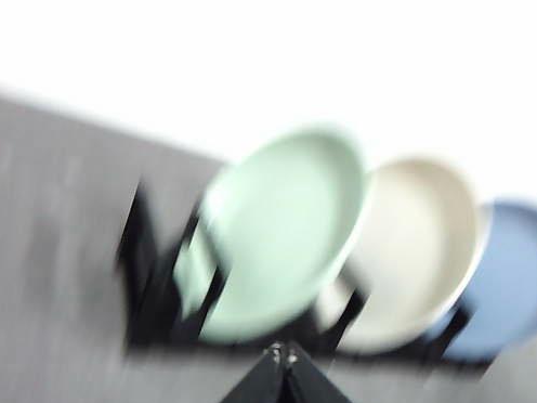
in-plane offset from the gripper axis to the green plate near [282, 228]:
left: 0.2 centimeters / down: 5.2 centimeters
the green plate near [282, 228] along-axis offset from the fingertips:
29.7 centimeters
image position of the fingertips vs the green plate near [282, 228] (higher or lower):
lower
